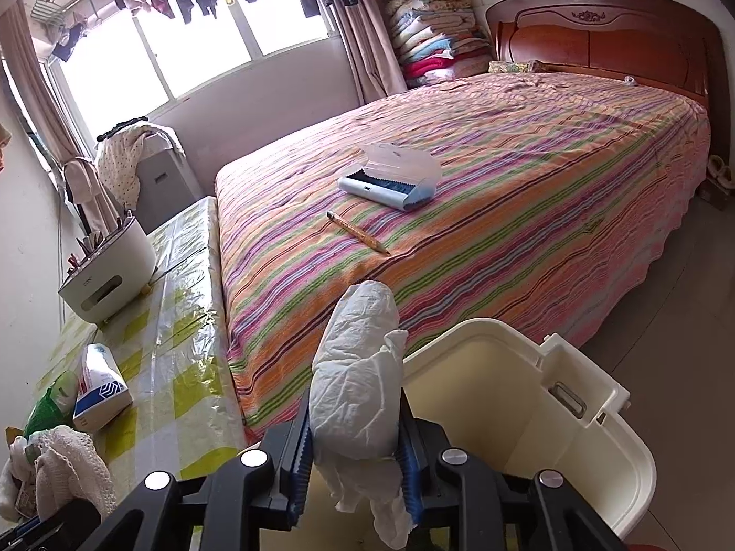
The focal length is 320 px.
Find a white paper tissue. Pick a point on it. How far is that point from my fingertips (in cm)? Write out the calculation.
Where the fingertips would meet: at (354, 405), depth ≈ 12.9 cm
White paper tissue: at (356, 384), depth ≈ 9.8 cm
Ahead = object depth - fingertip depth = 9.8 - 12.9 = -3.1 cm
Right of the fingertips ≈ 0.0 cm
Down from the fingertips ≈ -1.6 cm
Total distance = sqrt(ahead^2 + right^2 + down^2) = sqrt((-3.1)^2 + 0.0^2 + (-1.6)^2) = 3.5 cm
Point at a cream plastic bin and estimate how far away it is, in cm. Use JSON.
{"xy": [484, 381], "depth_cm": 21.7}
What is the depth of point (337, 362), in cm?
10.8
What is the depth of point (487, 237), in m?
0.314
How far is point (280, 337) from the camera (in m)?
0.293
